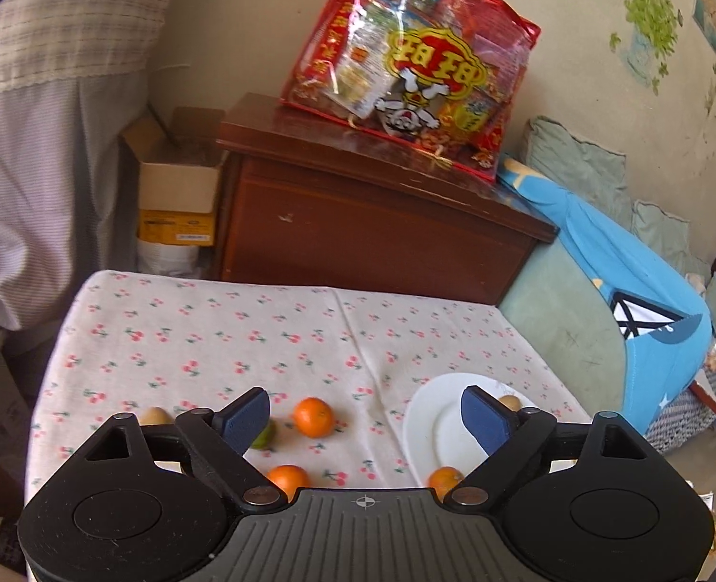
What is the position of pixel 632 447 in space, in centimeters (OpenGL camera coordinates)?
(7.2, -4.0, -6.5)

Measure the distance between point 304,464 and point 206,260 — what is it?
425 mm

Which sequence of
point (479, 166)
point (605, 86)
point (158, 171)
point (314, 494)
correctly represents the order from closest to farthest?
1. point (314, 494)
2. point (158, 171)
3. point (479, 166)
4. point (605, 86)

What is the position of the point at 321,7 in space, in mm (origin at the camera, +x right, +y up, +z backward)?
(-80, 594, -567)

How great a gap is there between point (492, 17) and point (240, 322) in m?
0.56

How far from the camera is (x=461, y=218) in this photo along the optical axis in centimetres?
45.3

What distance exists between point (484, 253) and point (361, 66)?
13.49 inches

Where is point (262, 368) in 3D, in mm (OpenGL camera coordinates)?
(-87, -69, -308)

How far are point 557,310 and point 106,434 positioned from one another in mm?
548

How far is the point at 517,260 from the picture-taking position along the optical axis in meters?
0.53

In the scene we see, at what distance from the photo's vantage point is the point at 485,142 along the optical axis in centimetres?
53.5

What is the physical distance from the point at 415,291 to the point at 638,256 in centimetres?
32.5

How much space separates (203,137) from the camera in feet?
2.20

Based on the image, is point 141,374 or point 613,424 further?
point 141,374

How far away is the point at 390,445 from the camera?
0.28 metres

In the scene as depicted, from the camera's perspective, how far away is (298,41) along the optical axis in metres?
0.60

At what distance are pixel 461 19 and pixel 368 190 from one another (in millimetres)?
317

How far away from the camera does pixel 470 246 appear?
486 millimetres

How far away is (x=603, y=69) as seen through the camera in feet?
2.31

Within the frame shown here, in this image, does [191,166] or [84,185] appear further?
[191,166]

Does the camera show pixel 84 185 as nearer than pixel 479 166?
Yes

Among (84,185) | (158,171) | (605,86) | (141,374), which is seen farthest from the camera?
(605,86)

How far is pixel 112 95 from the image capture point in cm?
34.7
